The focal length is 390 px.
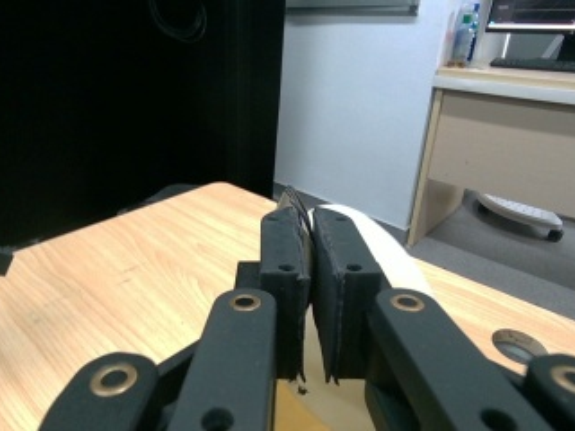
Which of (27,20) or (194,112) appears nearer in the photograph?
(27,20)

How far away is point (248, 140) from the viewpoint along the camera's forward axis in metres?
1.689

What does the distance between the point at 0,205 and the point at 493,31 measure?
172.4cm

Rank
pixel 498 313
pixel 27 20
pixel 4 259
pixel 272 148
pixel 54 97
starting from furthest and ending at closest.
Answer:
pixel 272 148 > pixel 54 97 > pixel 27 20 > pixel 498 313 > pixel 4 259

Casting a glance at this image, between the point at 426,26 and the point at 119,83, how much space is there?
1062 millimetres

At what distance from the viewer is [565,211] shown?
4.156 ft

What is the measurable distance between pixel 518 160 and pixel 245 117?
101.7cm

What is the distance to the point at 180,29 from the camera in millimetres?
1435

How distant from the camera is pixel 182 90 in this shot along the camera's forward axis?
4.978 feet

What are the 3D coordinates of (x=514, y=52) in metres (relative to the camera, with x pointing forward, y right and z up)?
(1.763, 1.006, 0.722)

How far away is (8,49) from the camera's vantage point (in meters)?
1.019

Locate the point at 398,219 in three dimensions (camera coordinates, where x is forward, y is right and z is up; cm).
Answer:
(166.3, 46.3, -1.9)

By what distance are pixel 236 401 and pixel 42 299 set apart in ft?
1.567

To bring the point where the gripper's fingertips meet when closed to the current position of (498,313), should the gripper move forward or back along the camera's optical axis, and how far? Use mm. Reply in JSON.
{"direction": "forward", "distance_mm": 328}

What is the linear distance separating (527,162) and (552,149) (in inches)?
3.05

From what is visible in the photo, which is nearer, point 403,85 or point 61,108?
point 61,108

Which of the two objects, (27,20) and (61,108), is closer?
(27,20)

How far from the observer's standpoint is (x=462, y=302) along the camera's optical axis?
0.455 meters

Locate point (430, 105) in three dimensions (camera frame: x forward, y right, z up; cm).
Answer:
(141.3, 50.9, 39.5)

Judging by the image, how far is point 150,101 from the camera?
4.632 ft

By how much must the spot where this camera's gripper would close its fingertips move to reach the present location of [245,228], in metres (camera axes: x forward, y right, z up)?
(0.475, -0.068, -0.014)

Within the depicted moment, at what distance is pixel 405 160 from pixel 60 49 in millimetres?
1246

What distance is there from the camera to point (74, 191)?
1.289 metres

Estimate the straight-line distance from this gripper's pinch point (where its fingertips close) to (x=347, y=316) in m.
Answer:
0.038

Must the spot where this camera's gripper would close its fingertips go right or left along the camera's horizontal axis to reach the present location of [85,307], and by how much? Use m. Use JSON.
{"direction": "left", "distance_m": 0.227}

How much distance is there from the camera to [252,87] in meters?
1.581

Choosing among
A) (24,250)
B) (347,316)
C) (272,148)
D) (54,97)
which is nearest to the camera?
(347,316)
